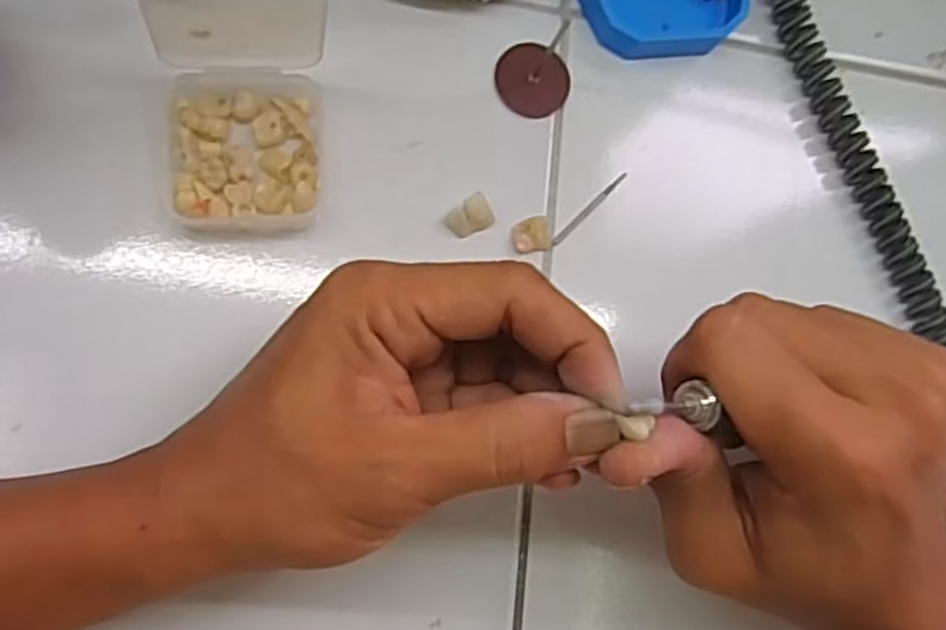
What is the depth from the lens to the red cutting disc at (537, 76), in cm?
32.3
